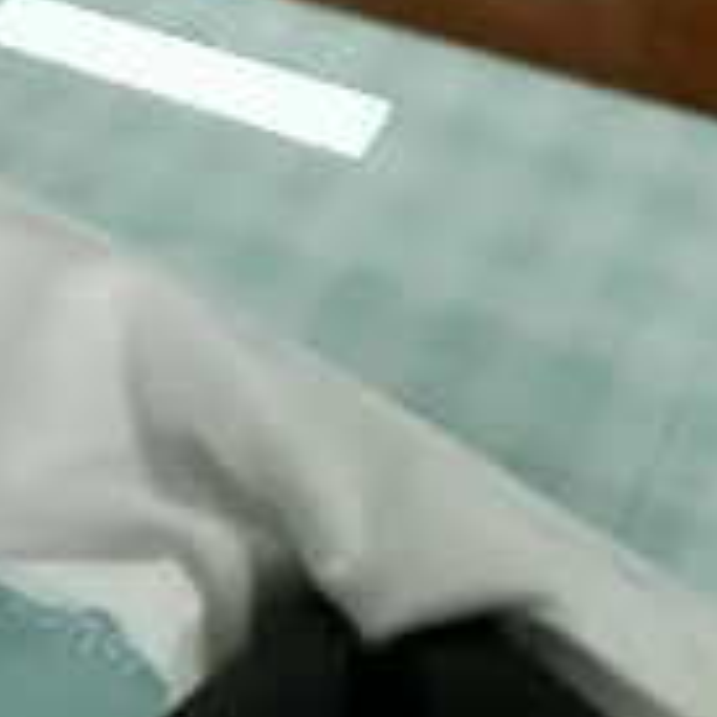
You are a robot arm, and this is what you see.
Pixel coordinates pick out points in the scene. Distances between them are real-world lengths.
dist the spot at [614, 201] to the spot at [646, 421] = 16.8 centimetres
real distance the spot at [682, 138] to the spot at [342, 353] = 28.3 centimetres
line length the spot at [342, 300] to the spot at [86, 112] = 26.8 centimetres
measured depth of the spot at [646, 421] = 72.2 centimetres
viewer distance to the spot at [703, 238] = 78.5 centimetres
